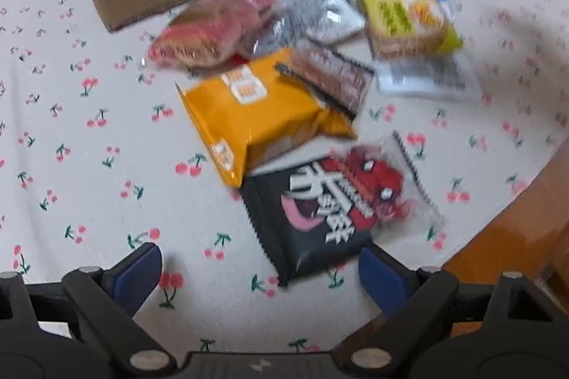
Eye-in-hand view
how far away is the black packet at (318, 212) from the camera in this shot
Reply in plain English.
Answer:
The camera is separated from the black packet at (318, 212) by 16.3cm.
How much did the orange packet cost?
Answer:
The photo doesn't show a price, so I can't tell what it cost.
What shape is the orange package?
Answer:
It is roughly rectangular, like a slightly puffed pouch.
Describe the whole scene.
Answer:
Several colorful snack-like packets lie on a white tablecloth printed with small red and pink cherries. A dark packet with red artwork sits nearest the gripper, with an orange one and others behind it. The gripper's two dark jaws with blue pads show at the bottom, and a brown wooden-looking surface is visible at the lower right.
